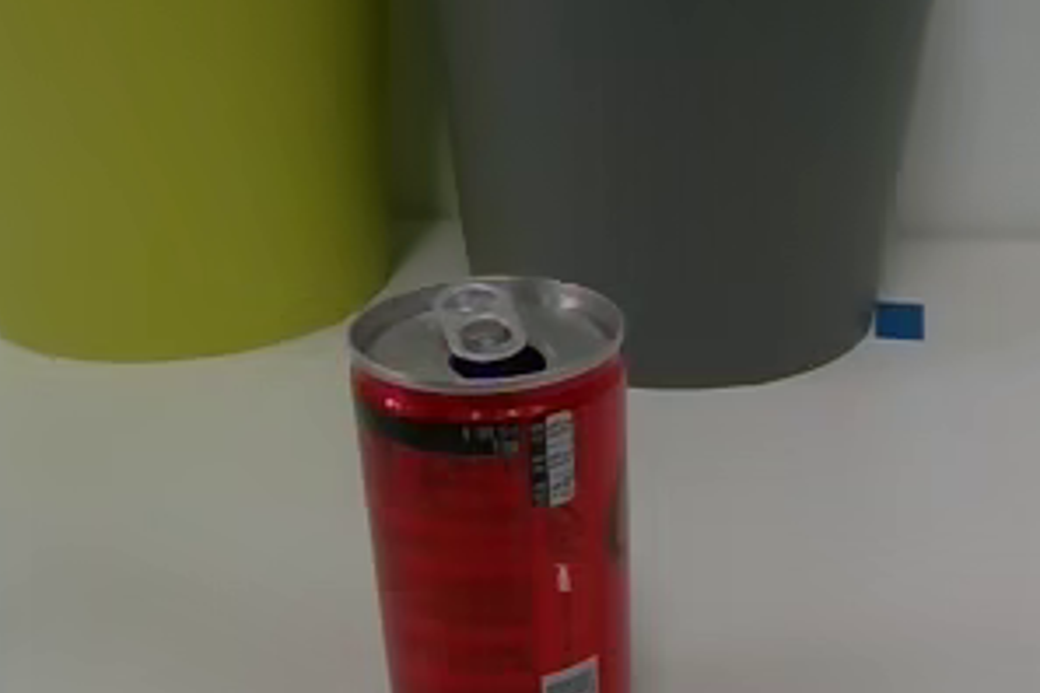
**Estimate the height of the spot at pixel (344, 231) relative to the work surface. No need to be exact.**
34 millimeters

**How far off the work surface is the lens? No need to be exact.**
202 millimeters

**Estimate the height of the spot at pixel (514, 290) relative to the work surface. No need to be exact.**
102 millimeters

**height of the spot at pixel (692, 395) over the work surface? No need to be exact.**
0 millimeters

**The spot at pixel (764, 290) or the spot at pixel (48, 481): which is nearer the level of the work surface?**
The spot at pixel (48, 481)

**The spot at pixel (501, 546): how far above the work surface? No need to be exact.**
70 millimeters

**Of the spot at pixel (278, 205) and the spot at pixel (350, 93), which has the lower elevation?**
The spot at pixel (278, 205)

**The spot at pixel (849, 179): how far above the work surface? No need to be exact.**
70 millimeters

